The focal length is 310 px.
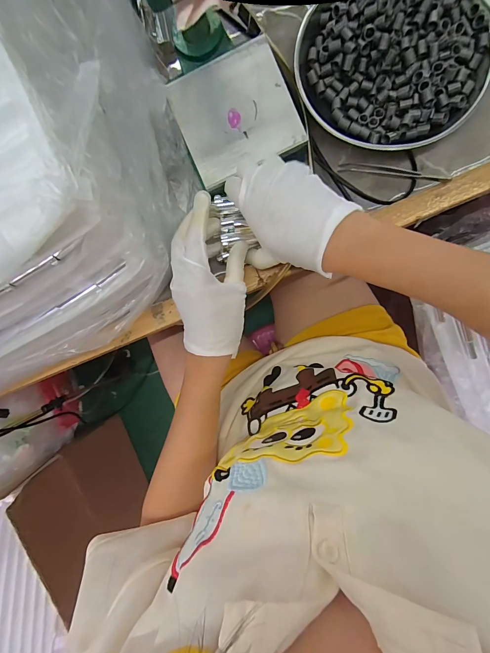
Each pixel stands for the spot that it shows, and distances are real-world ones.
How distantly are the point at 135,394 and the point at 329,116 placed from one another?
1.01 meters

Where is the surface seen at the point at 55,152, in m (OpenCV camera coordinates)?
(-0.125, -0.115, 0.202)

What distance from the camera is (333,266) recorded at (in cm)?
27.8

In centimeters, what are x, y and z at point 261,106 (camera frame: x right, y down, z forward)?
(1.7, -23.4, 32.7)

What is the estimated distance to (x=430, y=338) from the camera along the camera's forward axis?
21.41 inches

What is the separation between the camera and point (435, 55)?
32.9 cm

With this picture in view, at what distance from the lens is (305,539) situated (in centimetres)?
19.6

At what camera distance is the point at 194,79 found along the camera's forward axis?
327 mm

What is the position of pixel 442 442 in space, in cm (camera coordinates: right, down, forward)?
(15.5, 9.1, 24.1)

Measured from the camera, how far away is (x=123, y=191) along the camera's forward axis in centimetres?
27.3

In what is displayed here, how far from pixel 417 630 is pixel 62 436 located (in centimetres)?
87.8

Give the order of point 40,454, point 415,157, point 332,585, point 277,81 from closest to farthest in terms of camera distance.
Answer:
point 332,585
point 277,81
point 415,157
point 40,454

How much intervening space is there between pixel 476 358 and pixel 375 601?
1.704 feet

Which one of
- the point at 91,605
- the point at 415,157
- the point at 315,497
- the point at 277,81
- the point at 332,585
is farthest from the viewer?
the point at 415,157

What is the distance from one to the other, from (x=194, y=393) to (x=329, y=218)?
22.6cm

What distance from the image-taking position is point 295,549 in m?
0.19

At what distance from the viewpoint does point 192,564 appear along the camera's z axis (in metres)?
0.21

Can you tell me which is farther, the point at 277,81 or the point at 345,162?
the point at 345,162

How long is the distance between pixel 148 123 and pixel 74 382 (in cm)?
77.7

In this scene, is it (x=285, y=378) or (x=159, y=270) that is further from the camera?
(x=285, y=378)

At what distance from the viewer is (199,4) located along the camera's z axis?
0.16m

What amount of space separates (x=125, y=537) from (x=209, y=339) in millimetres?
225
